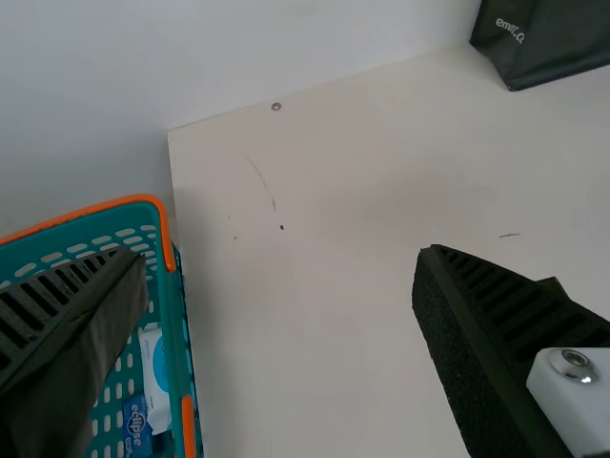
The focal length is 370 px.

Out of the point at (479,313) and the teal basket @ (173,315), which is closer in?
the point at (479,313)
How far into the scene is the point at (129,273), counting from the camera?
104mm
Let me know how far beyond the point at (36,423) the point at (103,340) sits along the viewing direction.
22mm
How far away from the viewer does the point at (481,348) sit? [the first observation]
76mm
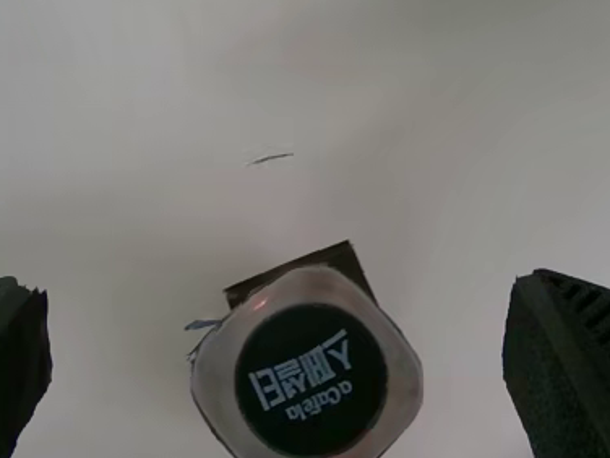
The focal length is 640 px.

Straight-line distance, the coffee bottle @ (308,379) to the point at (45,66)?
276mm
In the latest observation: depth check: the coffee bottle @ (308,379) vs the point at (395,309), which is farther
the point at (395,309)
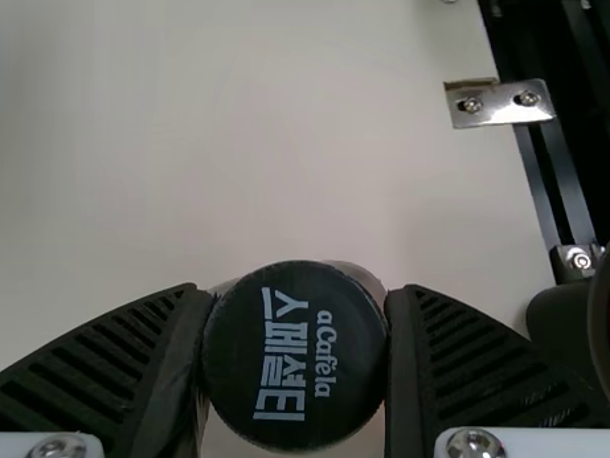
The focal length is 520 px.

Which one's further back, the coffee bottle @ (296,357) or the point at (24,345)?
the point at (24,345)
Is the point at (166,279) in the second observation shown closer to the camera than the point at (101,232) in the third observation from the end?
yes
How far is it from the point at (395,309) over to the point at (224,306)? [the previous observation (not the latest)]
88mm
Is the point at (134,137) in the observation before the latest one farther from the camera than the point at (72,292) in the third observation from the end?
yes
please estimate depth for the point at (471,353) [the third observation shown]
95mm
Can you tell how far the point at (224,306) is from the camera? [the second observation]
327mm
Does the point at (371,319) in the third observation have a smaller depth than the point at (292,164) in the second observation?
yes
